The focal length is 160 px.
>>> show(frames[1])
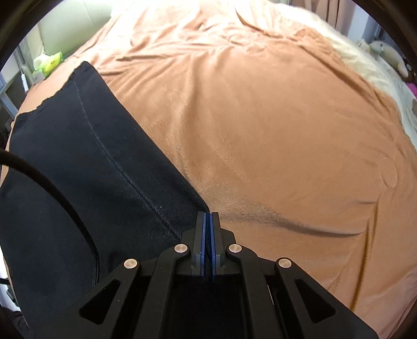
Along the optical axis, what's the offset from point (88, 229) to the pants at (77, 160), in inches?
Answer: 1.1
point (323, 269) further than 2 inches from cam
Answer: Yes.
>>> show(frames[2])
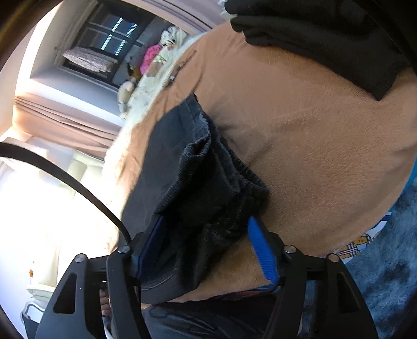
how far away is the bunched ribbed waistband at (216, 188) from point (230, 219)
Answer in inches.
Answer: 1.2
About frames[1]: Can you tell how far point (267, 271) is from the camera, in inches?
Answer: 2.5
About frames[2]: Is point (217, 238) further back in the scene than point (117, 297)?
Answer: Yes.
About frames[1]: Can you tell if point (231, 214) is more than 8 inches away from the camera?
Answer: No.
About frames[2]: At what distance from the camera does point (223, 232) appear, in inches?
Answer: 5.3
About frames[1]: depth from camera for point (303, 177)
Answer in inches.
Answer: 5.0
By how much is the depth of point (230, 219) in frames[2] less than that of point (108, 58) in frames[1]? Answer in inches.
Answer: 5.2
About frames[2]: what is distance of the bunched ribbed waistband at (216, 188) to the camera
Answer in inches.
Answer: 5.1
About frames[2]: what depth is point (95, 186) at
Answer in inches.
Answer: 51.6
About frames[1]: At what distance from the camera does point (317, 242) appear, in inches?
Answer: 4.1
